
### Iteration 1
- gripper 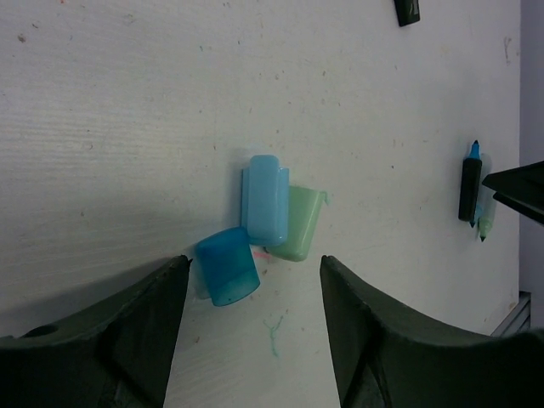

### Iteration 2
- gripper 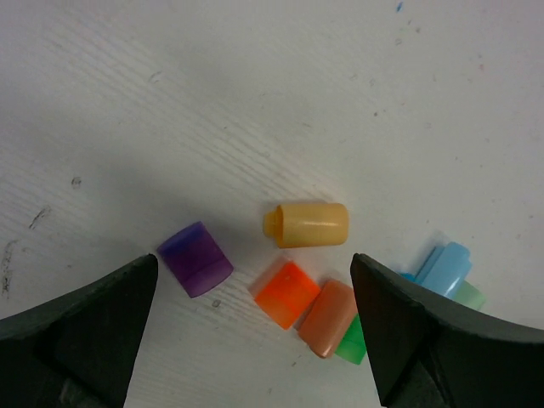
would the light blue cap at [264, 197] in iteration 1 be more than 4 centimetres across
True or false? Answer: False
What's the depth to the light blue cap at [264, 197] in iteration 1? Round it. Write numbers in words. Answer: Sixteen centimetres
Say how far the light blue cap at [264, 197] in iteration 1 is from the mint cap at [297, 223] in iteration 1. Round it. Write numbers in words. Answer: Three centimetres
